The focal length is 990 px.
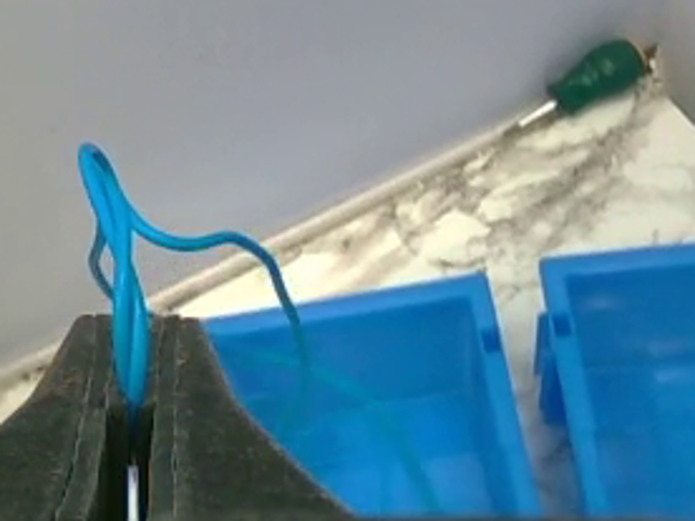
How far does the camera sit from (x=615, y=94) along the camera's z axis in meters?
0.678

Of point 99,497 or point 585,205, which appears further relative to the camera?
point 585,205

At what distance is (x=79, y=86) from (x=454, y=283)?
0.695ft

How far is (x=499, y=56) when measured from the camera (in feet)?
2.081

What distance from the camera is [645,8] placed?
665 millimetres

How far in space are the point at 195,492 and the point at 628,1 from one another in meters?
0.624

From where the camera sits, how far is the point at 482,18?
598 mm

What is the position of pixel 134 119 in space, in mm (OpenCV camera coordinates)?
(-115, -77, 525)

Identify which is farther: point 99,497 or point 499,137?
point 499,137

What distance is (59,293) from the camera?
0.609m

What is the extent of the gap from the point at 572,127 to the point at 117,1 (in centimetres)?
33.5

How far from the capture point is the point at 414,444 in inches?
22.51

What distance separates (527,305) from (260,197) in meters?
0.175

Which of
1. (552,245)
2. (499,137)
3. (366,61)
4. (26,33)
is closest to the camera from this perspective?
(26,33)

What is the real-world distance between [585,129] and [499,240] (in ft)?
0.330

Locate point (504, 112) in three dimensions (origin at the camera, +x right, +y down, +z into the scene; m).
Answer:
(0.102, -0.100, 0.679)

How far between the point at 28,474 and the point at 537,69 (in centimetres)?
61.4

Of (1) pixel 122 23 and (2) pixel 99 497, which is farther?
(1) pixel 122 23

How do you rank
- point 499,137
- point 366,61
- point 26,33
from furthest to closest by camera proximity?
point 499,137, point 366,61, point 26,33

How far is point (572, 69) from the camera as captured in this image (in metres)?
0.673

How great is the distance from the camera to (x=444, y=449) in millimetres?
569

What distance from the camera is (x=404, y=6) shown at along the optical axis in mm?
556

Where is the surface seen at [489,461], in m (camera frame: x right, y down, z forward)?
(0.072, 0.105, 0.542)
